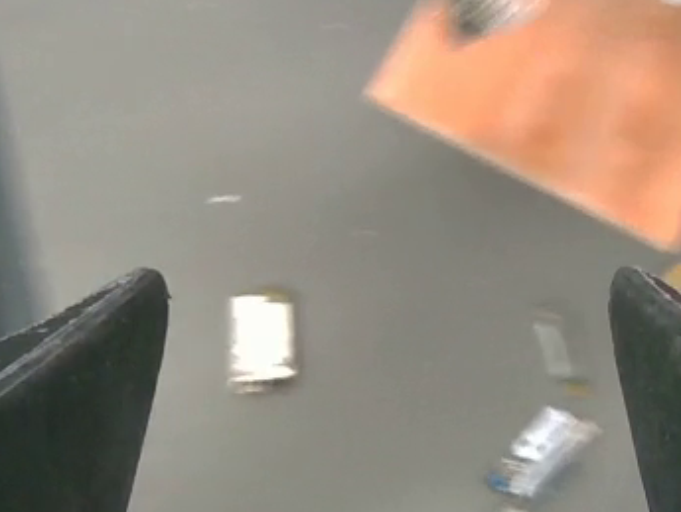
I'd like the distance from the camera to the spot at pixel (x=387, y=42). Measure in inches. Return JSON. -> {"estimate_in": 20.5}
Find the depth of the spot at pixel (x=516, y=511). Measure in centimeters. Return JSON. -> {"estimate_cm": 44.5}
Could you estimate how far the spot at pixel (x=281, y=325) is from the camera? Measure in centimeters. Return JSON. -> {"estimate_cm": 47.0}
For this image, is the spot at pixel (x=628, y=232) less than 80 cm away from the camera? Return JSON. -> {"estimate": true}
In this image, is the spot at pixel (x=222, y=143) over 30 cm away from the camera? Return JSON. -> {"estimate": true}
